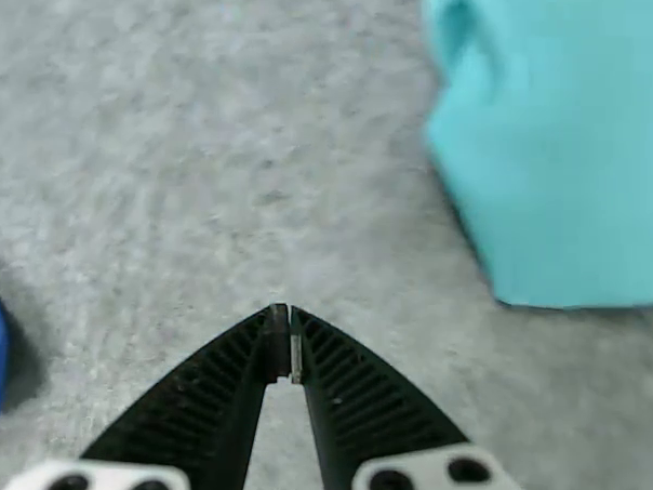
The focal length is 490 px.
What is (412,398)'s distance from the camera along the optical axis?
0.095 metres

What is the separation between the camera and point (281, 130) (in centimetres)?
19.2

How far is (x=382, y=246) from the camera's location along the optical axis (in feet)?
0.653

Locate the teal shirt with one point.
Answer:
(559, 147)

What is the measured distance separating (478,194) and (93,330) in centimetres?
16.1

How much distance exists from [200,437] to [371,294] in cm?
12.4

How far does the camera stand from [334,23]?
0.188 metres

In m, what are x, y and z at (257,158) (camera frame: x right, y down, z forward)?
(-0.027, -0.034, 0.193)

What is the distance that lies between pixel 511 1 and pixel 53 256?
0.199 meters

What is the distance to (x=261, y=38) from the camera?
18.8 centimetres

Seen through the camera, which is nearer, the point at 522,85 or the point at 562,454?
the point at 522,85

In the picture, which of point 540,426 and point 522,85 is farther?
point 540,426

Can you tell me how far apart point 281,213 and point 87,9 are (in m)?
0.106

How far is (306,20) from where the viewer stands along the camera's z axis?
0.616 feet

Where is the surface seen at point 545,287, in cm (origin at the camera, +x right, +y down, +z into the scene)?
(8.4, 1.6, 19.4)

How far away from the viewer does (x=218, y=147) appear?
0.628 feet

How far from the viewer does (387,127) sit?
0.194 m
